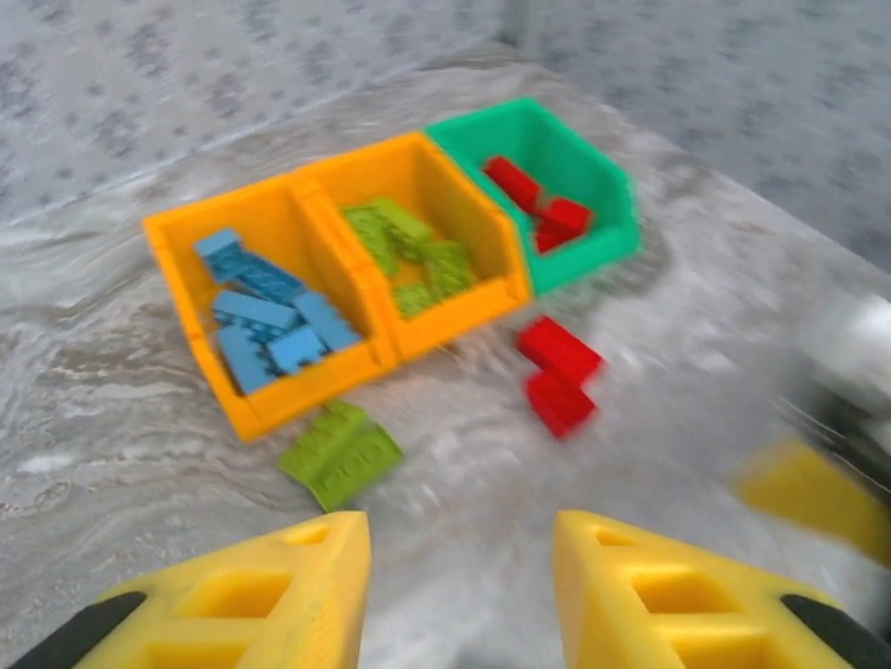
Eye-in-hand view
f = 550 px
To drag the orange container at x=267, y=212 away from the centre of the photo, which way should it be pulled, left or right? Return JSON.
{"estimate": "left"}
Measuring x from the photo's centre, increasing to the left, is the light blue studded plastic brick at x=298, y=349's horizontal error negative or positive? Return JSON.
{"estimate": "positive"}
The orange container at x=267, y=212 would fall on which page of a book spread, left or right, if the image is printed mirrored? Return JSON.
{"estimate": "right"}
